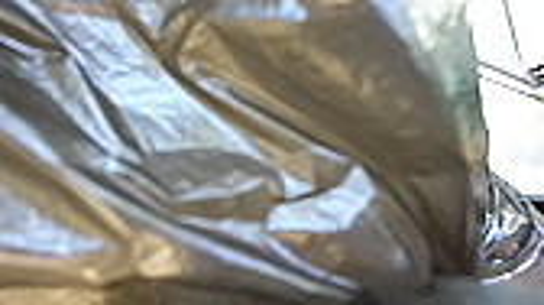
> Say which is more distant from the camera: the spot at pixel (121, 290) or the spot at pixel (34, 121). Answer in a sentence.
Of the spot at pixel (121, 290) and the spot at pixel (34, 121), the more remote from the camera is the spot at pixel (121, 290).
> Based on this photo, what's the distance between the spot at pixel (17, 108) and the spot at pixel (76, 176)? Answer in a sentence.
The actual distance between the spot at pixel (17, 108) and the spot at pixel (76, 176) is close to 3.3 centimeters.
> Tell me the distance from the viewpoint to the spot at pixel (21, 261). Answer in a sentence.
The scene depth at the spot at pixel (21, 261) is 12.6 centimeters.
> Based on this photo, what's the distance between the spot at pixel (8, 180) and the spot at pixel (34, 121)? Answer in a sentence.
distance from the spot at pixel (8, 180) to the spot at pixel (34, 121) is roughly 2.4 centimeters
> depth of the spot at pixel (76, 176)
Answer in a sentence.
The z-distance from the camera to the spot at pixel (76, 176) is 12.3 centimeters.
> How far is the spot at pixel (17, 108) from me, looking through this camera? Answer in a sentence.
From the lens, the spot at pixel (17, 108) is about 11.1 centimeters away.
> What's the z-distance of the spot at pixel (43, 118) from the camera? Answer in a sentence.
The distance between the lens and the spot at pixel (43, 118) is 12.0 centimeters.
